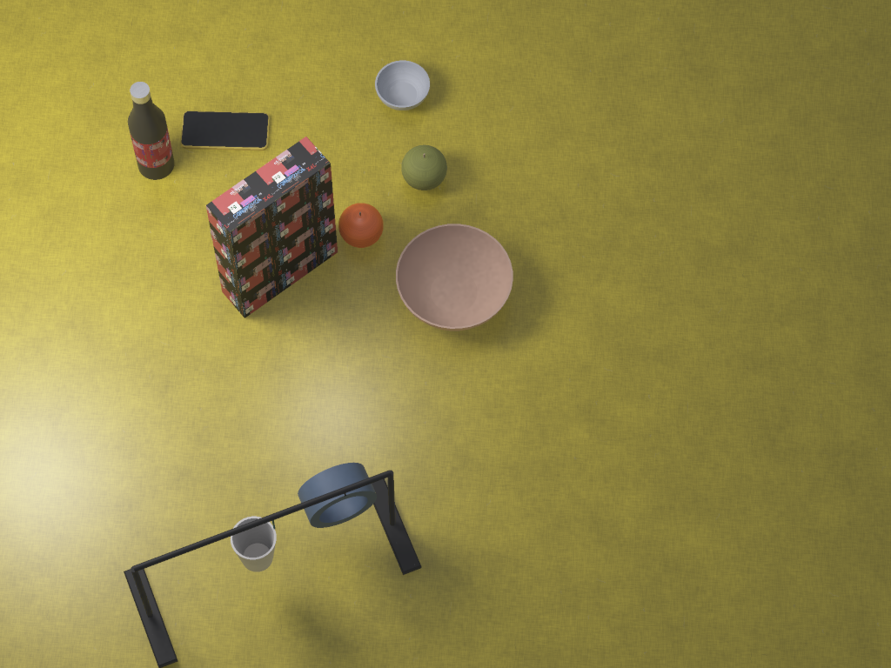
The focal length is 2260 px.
What's the distance from my viewpoint to the bowl near (402, 84)?
a: 377 centimeters
b: 616 centimeters
Answer: a: 377 centimeters
What's the depth of the bottle near (150, 135) in this frame?
a: 184 centimeters
b: 356 centimeters
Answer: b: 356 centimeters
Any idea how far the surface at (35, 561) is from the bowl near (402, 84)?
a: 100 centimeters
b: 169 centimeters
Answer: a: 100 centimeters
